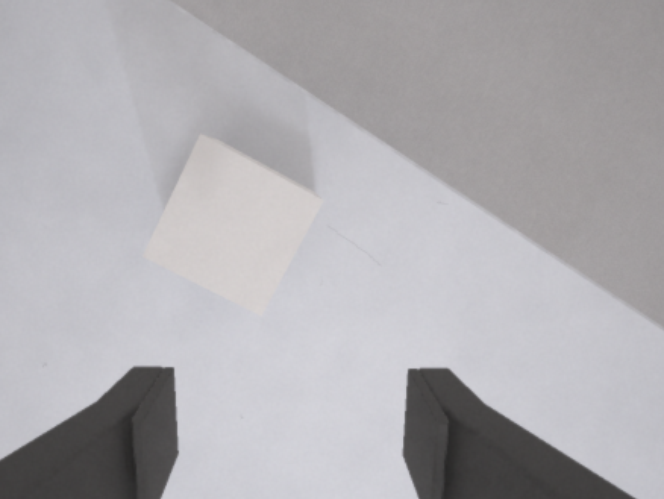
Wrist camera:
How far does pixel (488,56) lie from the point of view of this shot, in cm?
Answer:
100.1 centimetres
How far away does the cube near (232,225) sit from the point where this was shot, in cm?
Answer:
23.1 centimetres
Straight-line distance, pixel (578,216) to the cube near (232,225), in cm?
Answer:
98.9 centimetres
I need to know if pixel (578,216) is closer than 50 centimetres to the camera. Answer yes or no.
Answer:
no
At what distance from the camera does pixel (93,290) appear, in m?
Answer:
0.290 metres
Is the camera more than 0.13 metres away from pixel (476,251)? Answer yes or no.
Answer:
yes
